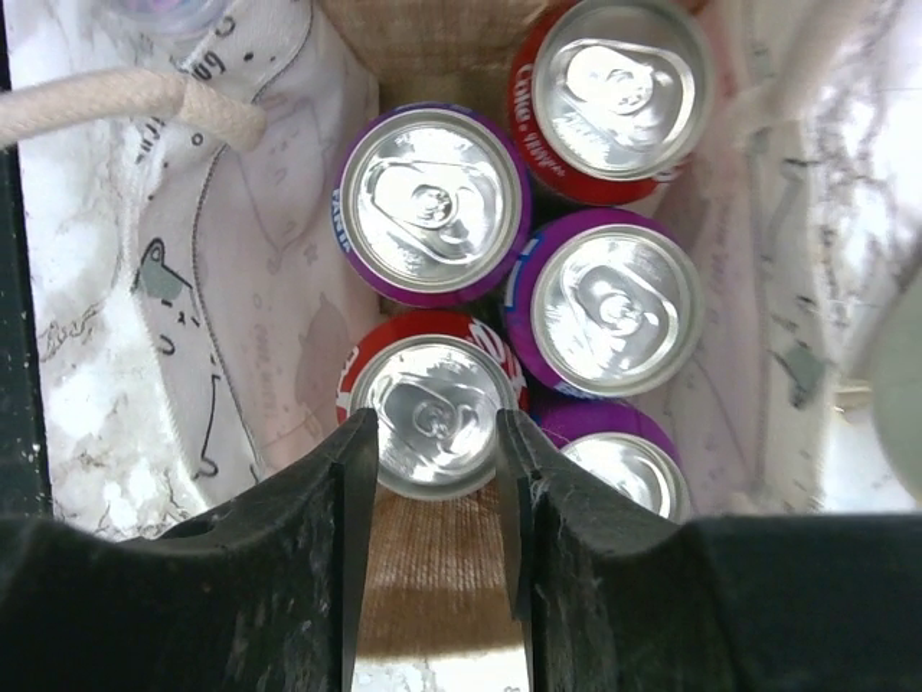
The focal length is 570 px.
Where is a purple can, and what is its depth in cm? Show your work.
Pixel: (430, 195)
Endpoints: (432, 104), (432, 306)
Size in the image = 306 - 104 = 202 px
Actual size: about 6.1 cm
Depth = focal length * actual size / size in the image = 570 * 6.1 / 202 = 17.2 cm
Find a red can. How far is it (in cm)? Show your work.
Pixel: (610, 108)
Endpoints: (507, 103), (709, 103)
Size in the image = 709 - 507 = 202 px
Actual size: about 6.1 cm
Depth = focal length * actual size / size in the image = 570 * 6.1 / 202 = 17.2 cm
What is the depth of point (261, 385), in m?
0.183
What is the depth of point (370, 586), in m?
0.182
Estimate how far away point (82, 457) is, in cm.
29.3
